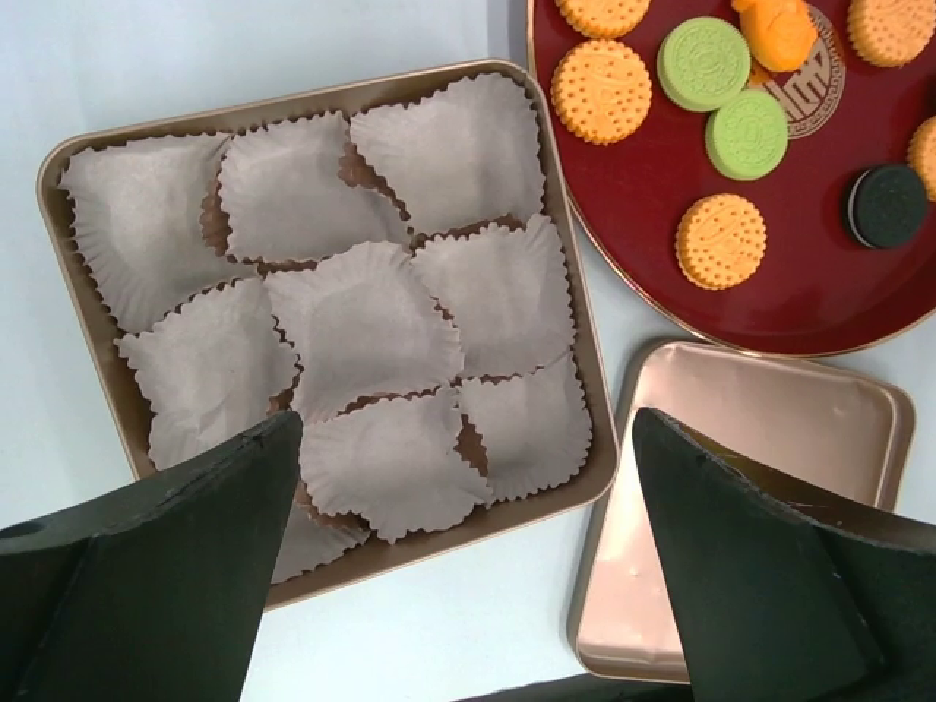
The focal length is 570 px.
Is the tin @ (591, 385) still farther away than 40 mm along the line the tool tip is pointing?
yes
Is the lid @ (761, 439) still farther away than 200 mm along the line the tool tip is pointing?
no
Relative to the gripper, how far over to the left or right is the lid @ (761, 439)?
16.6 cm right
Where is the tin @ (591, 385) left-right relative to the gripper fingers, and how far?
5.5 cm right
